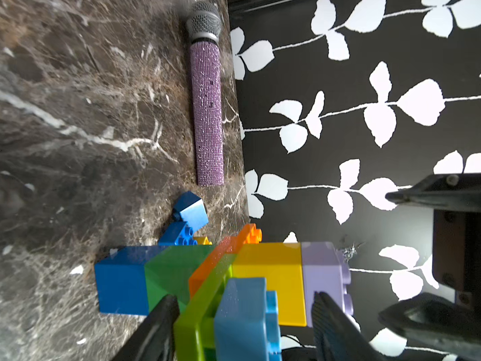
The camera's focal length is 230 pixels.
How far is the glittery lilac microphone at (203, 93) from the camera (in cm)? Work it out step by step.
True size: about 3.8 cm
Edges: (192, 94), (220, 93)
Size in pixels = sqrt((220 - 192)^2 + (94 - 93)^2) = 28 px
Depth = focal length * true size / size in pixels = 230 * 3.8 / 28 = 31.2 cm
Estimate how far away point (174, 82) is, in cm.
28.2
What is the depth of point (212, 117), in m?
0.308
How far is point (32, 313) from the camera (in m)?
0.116
